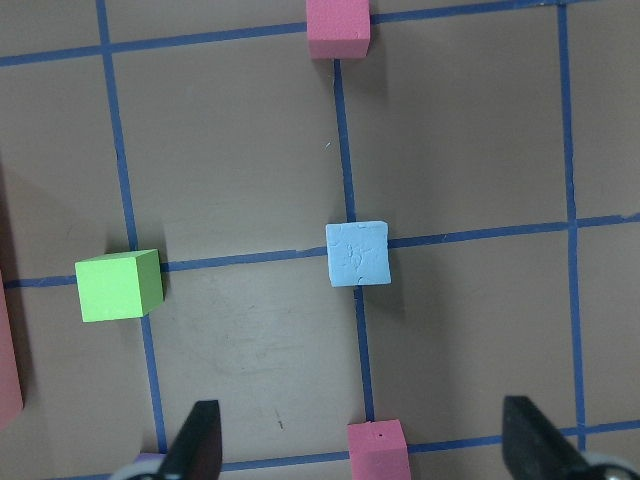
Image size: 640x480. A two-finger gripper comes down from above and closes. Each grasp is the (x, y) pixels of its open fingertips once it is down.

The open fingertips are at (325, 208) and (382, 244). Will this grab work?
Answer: No

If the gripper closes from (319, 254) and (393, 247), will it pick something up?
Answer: Yes

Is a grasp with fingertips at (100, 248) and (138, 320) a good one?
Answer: Yes

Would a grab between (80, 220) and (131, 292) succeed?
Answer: No

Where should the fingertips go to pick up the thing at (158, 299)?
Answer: [[95, 250], [147, 319]]

